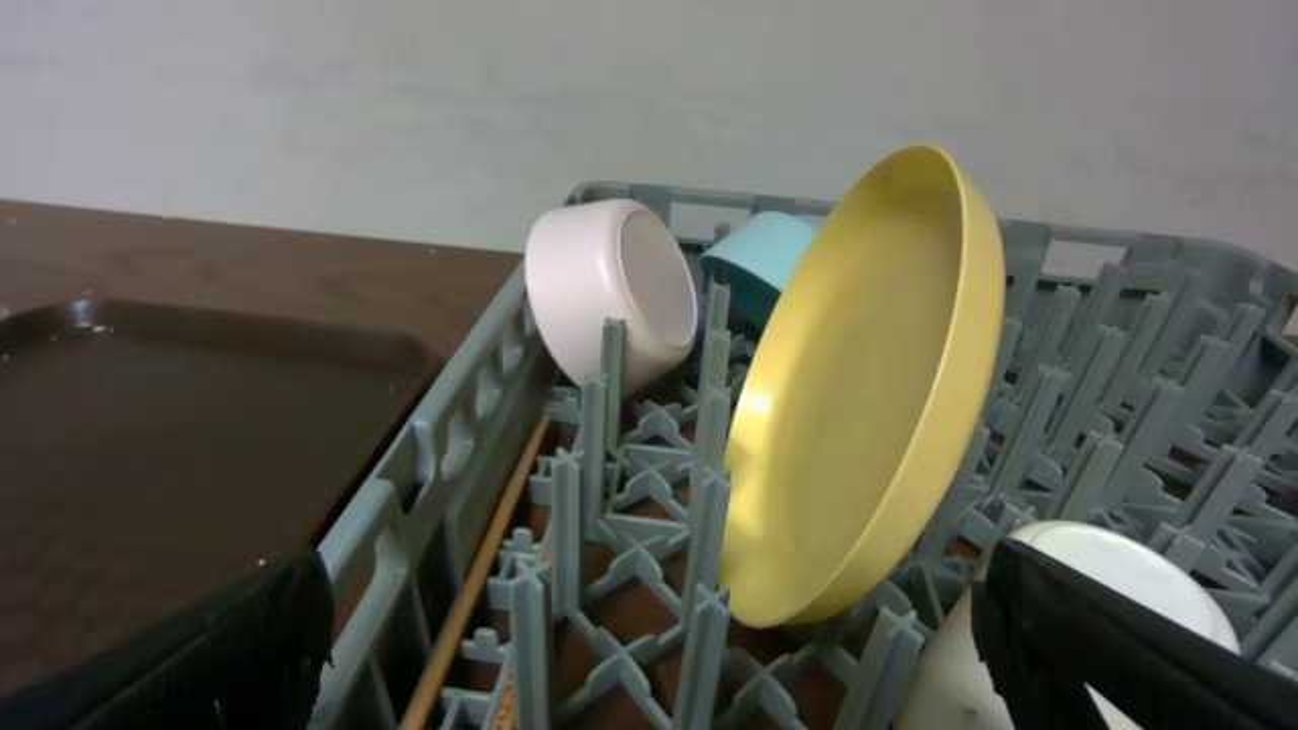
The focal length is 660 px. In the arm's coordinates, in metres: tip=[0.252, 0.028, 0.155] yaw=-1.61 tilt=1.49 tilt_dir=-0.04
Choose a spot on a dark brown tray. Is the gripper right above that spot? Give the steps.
Dark brown tray: at (199, 422)
Spot straight below the gripper: below the image
Offset right in the image ≈ -0.257 m
Offset up in the image ≈ 0.247 m
Image right, in the arm's axes = (cos(yaw), sin(yaw)) = (cos(-1.61), sin(-1.61)) = (-0.039, -0.999)
Image up, in the arm's axes = (-sin(yaw), cos(yaw)) = (0.999, -0.039)
Move = offset right × image right + offset up × image up = -0.257 × (-0.039, -0.999) + 0.247 × (0.999, -0.039) = (0.257, 0.247) m
Target = tip + move = (0.252, 0.028) + (0.257, 0.247) = (0.509, 0.275) m
Length of the move = √(0.257² + 0.247²) = 0.356 m
Lined up (within 0.02 m)? 0.356 ≥ 0.02, so no
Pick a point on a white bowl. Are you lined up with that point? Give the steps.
White bowl: at (605, 266)
Spot straight below the gripper: below the image
Offset right in the image ≈ -0.020 m
Offset up in the image ≈ 0.255 m
Image right, in the arm's axes = (cos(yaw), sin(yaw)) = (cos(-1.61), sin(-1.61)) = (-0.039, -0.999)
Image up, in the arm's axes = (-sin(yaw), cos(yaw)) = (0.999, -0.039)
Move = offset right × image right + offset up × image up = -0.020 × (-0.039, -0.999) + 0.255 × (0.999, -0.039) = (0.256, 0.010) m
Target = tip + move = (0.252, 0.028) + (0.256, 0.010) = (0.508, 0.038) m
Length of the move = √(0.256² + 0.010²) = 0.256 m
Lined up (within 0.02 m)? 0.256 ≥ 0.02, so no
